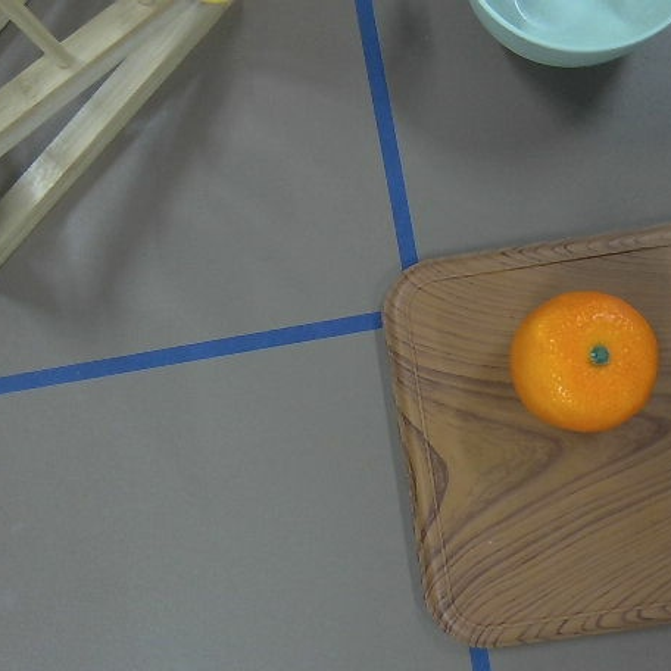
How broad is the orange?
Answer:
7.1cm
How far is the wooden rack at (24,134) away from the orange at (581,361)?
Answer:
30.3cm
